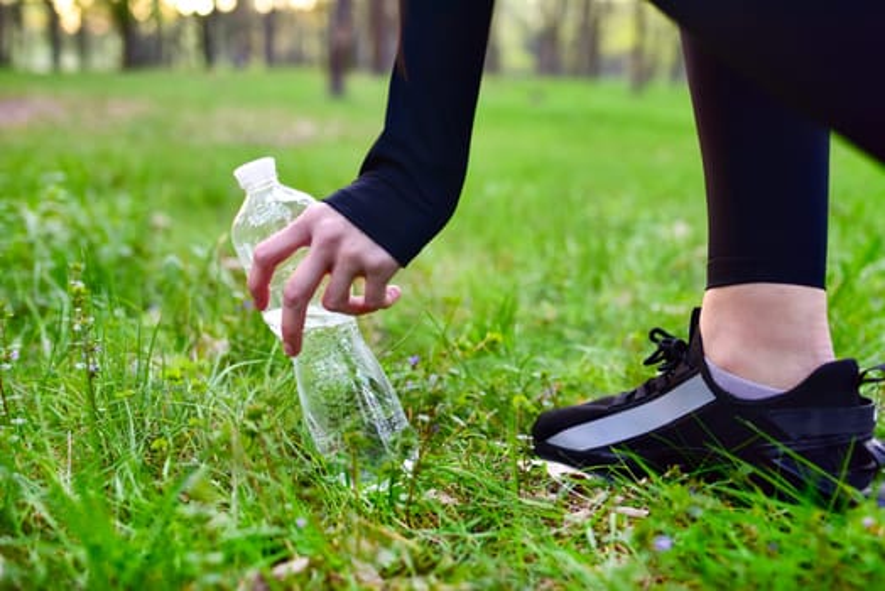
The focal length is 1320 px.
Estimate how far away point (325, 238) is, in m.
0.681
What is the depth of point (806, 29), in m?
0.622
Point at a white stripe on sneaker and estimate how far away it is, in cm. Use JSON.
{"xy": [637, 417], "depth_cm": 82.2}
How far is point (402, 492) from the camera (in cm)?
75.3
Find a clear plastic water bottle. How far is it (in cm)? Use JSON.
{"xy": [326, 350], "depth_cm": 88.0}
